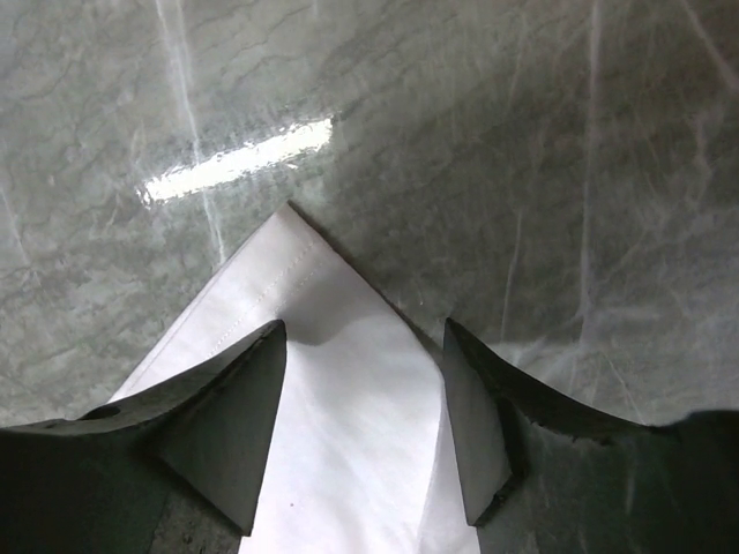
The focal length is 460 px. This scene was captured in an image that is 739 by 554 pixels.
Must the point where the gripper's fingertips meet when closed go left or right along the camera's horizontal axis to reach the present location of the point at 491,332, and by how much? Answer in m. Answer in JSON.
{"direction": "right", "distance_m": 0.042}

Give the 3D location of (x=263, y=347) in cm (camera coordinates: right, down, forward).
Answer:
(-3.1, 1.9, 12.1)

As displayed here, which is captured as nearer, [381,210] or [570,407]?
[570,407]

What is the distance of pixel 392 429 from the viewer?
17.2 centimetres

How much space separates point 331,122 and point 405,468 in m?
0.132

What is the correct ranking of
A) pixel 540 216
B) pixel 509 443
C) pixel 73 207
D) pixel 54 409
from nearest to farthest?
pixel 509 443, pixel 540 216, pixel 73 207, pixel 54 409

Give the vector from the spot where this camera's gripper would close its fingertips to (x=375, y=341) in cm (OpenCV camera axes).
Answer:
(0.4, 0.4, 0.7)

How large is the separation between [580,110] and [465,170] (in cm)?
3.3

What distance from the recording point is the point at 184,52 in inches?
4.96

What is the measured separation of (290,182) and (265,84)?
0.092ft

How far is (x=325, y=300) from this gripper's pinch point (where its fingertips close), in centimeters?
1.6

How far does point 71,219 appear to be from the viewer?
0.154 m

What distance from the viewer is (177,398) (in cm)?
8.3

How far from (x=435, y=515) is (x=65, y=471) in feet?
0.555

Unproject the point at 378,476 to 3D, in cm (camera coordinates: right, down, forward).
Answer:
(0.0, 8.1, 18.2)

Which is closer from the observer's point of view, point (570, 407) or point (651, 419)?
point (570, 407)

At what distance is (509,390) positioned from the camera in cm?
8.8

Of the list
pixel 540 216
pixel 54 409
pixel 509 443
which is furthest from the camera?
pixel 54 409

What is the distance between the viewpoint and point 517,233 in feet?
0.439

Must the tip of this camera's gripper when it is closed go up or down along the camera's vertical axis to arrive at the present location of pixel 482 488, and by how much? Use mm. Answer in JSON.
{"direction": "down", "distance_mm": 25}

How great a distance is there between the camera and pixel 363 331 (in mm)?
155

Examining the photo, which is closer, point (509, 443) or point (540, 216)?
point (509, 443)

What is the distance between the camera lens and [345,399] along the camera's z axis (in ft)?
0.553

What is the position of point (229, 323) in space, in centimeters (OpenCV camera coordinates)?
(-5.3, 1.8, 16.2)

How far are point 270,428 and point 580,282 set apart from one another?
10.1cm

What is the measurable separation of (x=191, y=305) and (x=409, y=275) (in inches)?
3.13

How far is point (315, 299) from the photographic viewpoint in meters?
0.153
